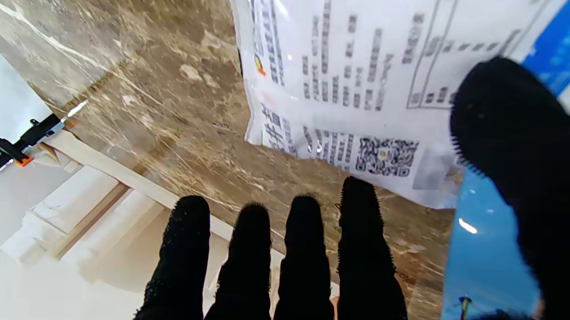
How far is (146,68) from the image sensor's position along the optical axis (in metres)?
0.215

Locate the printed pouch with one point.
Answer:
(355, 64)

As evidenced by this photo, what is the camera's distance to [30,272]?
47.8 centimetres

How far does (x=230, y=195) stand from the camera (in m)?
0.327

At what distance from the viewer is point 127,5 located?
0.566 feet

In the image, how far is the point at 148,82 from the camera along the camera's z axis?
22.9cm

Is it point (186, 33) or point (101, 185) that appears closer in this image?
point (186, 33)

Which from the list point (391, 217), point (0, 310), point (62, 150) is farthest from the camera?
point (62, 150)

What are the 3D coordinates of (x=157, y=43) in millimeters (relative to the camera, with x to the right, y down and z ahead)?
(-76, -70, 185)

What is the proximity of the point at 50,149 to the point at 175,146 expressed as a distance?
0.486 meters

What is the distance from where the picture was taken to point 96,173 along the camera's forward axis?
56.3 centimetres

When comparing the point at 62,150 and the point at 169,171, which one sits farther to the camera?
the point at 62,150

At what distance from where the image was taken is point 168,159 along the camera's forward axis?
33.8 cm

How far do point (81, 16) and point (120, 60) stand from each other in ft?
0.113

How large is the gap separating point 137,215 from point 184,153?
0.896 ft

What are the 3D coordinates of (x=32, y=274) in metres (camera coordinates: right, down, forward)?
(-0.386, 0.176, 0.476)

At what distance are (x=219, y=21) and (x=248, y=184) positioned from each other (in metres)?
0.158

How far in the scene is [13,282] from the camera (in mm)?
472
